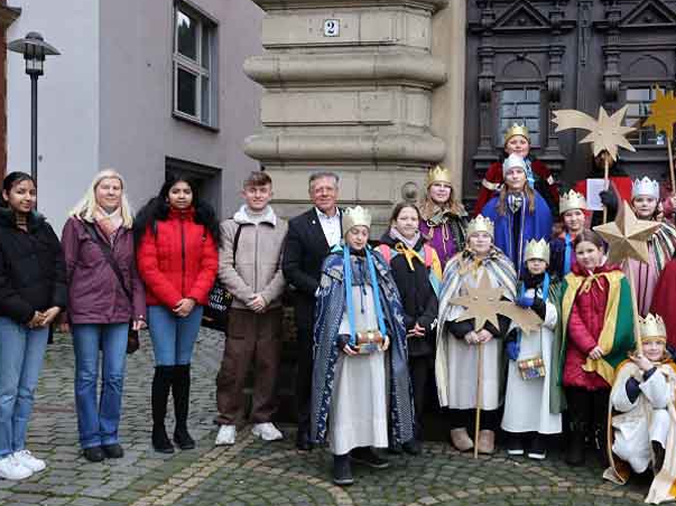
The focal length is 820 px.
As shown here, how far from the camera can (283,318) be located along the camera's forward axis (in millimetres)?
6472

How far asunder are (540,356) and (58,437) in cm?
367

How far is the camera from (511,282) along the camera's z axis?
5777 mm

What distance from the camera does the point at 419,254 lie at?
19.4 ft

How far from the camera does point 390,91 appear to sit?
7479mm

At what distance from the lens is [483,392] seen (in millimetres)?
5777

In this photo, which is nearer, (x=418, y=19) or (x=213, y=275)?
(x=213, y=275)

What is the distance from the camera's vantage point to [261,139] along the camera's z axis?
7.83m

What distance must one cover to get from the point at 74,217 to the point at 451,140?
3.63 meters

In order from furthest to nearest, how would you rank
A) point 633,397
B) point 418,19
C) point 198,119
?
point 198,119
point 418,19
point 633,397

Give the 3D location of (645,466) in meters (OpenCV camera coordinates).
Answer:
(1.92, 1.33, 5.02)

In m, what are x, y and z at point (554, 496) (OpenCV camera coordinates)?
(1.31, 1.48, 4.89)

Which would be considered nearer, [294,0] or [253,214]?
[253,214]

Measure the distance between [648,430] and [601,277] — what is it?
1083 mm

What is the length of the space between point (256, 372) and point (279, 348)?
256 mm

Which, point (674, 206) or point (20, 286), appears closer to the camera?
point (20, 286)

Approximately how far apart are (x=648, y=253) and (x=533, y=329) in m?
1.01

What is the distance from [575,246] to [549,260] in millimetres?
233

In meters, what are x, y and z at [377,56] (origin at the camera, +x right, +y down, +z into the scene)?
(0.36, -1.76, 7.42)

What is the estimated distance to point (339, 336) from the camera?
5266 mm

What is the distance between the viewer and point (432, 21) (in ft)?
25.2

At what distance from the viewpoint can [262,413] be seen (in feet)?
20.7

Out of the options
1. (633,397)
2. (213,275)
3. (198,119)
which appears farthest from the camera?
(198,119)
